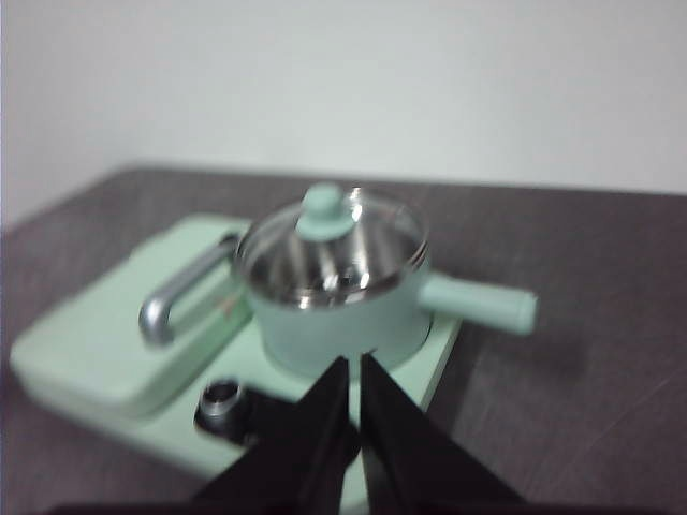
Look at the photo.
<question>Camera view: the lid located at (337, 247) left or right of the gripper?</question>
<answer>Left.</answer>
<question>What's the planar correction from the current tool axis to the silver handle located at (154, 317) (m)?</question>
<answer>0.157 m to the left; 0.112 m down.</answer>
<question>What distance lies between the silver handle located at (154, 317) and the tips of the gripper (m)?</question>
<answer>0.306 m.</answer>
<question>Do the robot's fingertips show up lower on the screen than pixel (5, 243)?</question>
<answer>Yes.</answer>
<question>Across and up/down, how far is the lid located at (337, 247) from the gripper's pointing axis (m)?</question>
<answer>0.011 m to the left; 0.053 m down.</answer>
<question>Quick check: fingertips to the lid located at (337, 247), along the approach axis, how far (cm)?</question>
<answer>23.6 cm.</answer>
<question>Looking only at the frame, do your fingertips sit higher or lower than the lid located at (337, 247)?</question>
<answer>Lower.</answer>
